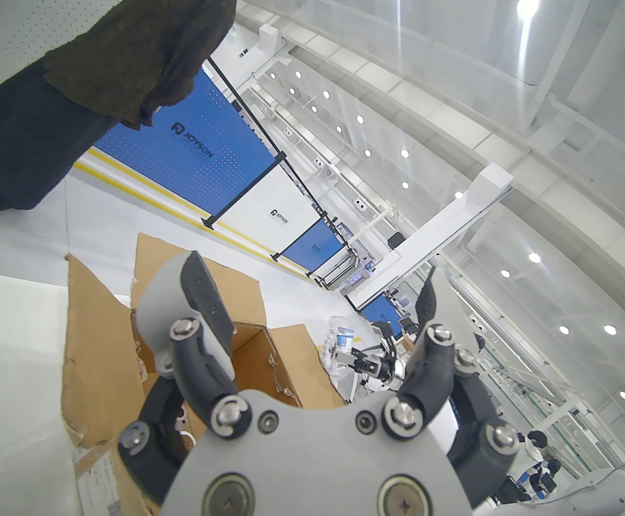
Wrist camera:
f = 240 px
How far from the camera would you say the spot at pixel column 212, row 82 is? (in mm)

1629

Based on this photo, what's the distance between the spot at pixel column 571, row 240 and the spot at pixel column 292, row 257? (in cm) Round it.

611

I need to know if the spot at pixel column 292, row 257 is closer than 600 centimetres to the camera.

Yep.

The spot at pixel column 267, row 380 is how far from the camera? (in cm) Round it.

50

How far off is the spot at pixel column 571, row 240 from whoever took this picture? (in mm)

4781

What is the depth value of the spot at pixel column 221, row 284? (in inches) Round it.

19

